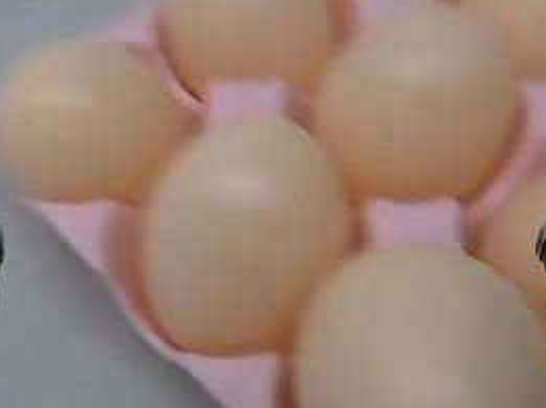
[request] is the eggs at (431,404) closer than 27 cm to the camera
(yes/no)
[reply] Yes
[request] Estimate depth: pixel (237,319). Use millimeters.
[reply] 142 mm
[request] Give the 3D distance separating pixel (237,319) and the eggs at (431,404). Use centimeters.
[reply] 3.9 cm
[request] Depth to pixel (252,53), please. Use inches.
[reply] 7.2 in
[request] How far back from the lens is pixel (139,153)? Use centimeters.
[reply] 16.2 cm
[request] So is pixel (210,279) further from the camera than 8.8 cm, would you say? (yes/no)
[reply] Yes
